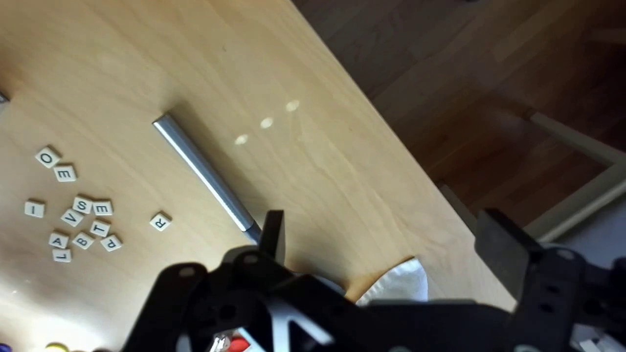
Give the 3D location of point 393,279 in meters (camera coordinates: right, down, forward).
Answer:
(0.108, 0.138, 0.486)

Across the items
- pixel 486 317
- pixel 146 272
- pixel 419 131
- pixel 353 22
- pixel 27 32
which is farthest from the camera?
pixel 419 131

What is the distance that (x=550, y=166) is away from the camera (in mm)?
1358

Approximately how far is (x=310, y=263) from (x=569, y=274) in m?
0.390

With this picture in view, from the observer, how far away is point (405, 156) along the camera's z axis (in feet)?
1.364

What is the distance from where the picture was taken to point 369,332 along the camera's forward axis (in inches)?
2.95

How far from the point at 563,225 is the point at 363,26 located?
30.33 inches

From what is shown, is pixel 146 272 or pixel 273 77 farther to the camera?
pixel 146 272

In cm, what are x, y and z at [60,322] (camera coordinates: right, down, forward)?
(-35.3, 20.1, 49.9)

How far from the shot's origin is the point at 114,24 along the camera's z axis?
0.340 meters

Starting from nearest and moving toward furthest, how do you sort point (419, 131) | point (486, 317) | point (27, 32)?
point (486, 317), point (27, 32), point (419, 131)

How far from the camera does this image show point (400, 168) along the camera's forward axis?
422mm

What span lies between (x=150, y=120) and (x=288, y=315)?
1.145 feet

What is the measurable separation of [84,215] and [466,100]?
1.159 metres

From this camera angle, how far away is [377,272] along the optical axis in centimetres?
49.0

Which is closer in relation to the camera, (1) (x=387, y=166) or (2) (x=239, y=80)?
(2) (x=239, y=80)

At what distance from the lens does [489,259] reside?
0.149 metres

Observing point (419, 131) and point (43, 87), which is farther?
point (419, 131)

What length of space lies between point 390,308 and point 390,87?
116.2 centimetres

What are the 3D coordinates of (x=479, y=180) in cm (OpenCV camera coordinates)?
(62.7, 0.9, 136.7)

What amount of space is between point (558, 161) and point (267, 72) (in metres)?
1.379

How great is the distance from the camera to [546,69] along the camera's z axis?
118.6cm

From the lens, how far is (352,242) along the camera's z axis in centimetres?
46.5
